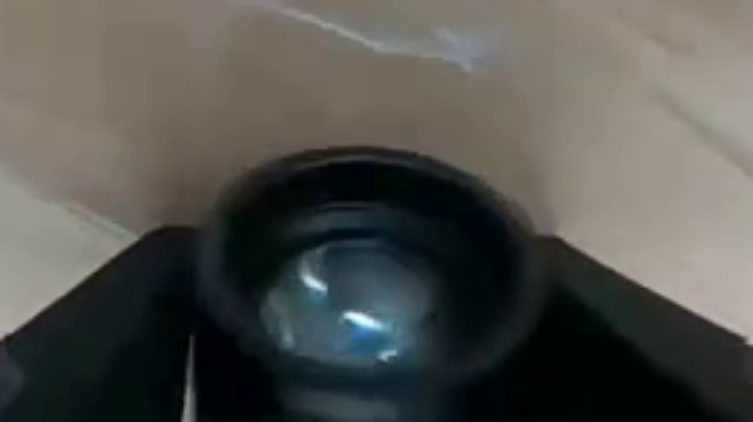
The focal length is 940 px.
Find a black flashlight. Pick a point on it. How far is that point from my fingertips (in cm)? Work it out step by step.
Where the fingertips would meet: at (370, 276), depth ≈ 10.9 cm
Black flashlight: at (369, 268), depth ≈ 9.5 cm
Ahead = object depth − fingertip depth = 9.5 − 10.9 = -1.4 cm
Right of the fingertips ≈ -0.2 cm
Down from the fingertips ≈ -0.3 cm
Total distance = √(ahead² + right² + down²) = √((-1.4)² + (-0.2)² + (-0.3)²) = 1.4 cm
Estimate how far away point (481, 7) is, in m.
0.083
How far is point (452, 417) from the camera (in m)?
0.086
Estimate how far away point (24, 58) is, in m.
0.089
